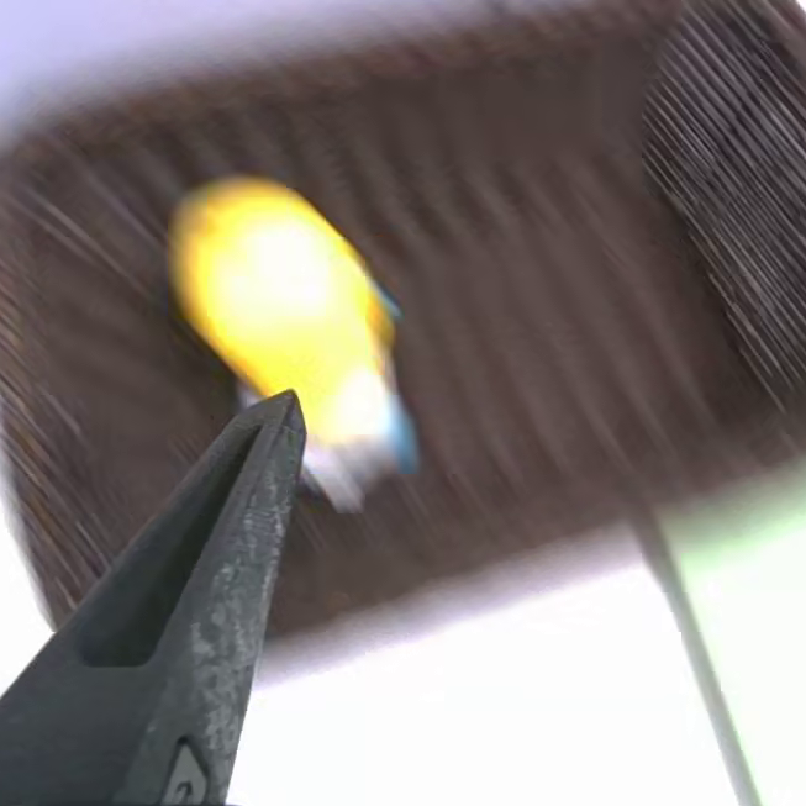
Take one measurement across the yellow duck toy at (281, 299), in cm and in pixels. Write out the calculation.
Physical span ≈ 14.1 cm
Edge pixels: (201, 190), (408, 470)
Span in pixels = √((408 − 201)² + (470 − 190)²) = 348 px
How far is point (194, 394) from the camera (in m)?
0.340
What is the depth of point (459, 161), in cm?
34.2
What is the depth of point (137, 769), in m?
0.064
